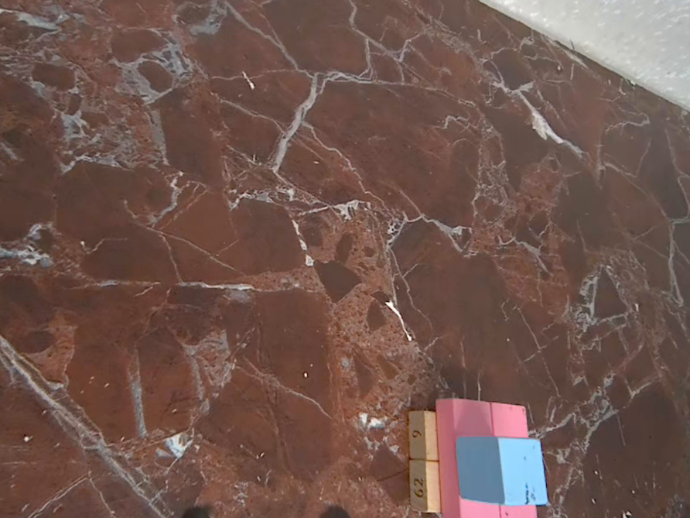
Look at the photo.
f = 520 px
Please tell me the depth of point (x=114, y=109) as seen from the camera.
26.3 centimeters.
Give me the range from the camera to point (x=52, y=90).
24.8 centimeters.
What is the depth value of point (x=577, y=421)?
40.4 centimeters.
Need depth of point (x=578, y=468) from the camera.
39.2 centimeters.
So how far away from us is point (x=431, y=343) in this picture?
34.6 centimeters.
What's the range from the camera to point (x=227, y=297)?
27.5 centimeters.
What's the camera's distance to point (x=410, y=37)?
41.5 centimeters.
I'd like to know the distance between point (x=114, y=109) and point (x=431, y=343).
23.2 centimeters.
